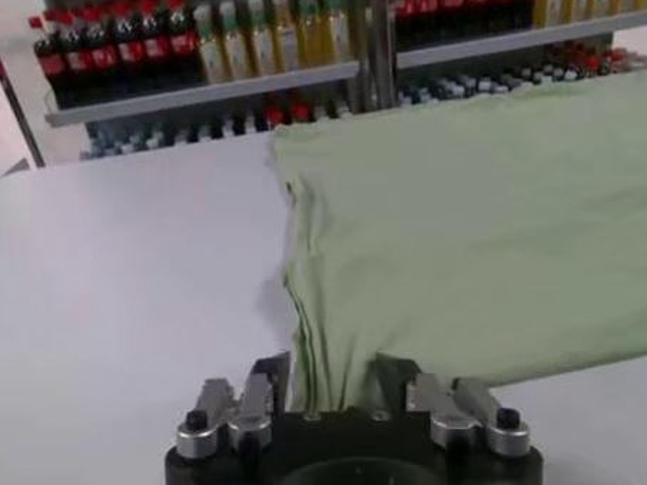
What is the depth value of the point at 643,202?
0.351 m.
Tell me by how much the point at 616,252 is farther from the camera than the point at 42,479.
0.098 m.
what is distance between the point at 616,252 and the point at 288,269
0.213 m.
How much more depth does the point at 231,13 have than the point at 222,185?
0.790 m.
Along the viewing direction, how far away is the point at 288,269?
0.318 m.
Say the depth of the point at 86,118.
1.294 m.
